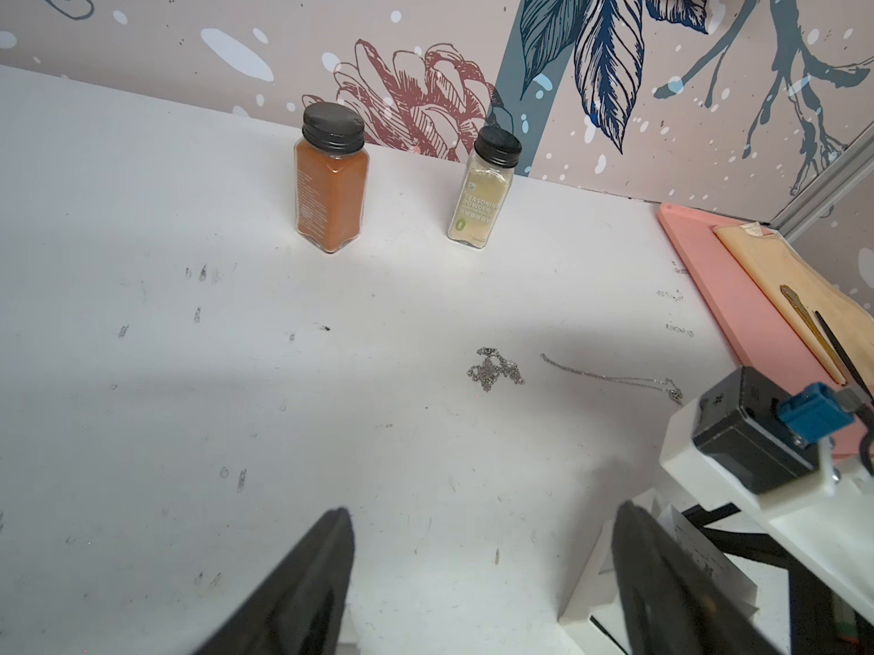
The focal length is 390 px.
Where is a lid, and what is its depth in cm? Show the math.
Location: (333, 131)
Edges: (303, 125), (363, 130)
Span in pixels = √((363 − 303)² + (130 − 125)²) = 60 px
Real span ≈ 4.1 cm
Depth = focal length × real span / span in pixels = 390 × 4.1 / 60 = 26.6 cm
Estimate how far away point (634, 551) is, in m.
0.09
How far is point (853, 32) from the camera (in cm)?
52.8
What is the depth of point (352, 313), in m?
0.32
